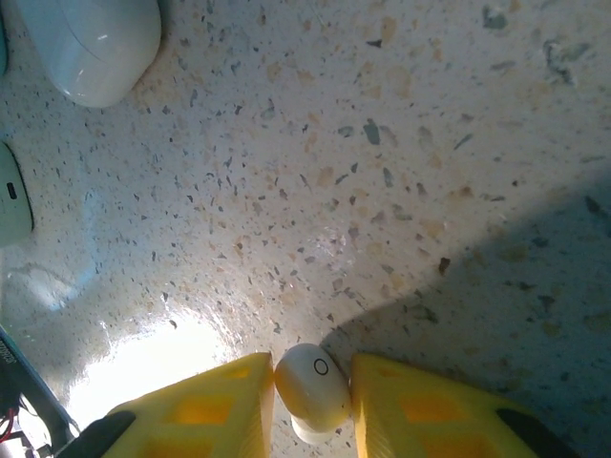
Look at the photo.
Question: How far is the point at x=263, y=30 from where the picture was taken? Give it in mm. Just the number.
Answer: 82

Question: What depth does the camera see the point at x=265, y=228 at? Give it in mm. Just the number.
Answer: 98

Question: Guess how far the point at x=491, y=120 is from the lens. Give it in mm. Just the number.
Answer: 61

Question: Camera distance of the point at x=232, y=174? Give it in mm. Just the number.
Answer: 100

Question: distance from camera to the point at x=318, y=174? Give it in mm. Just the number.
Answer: 84

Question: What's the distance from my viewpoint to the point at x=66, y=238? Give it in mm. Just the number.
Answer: 181

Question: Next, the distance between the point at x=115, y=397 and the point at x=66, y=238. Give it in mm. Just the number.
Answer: 89

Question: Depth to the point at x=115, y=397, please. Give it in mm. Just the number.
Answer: 199

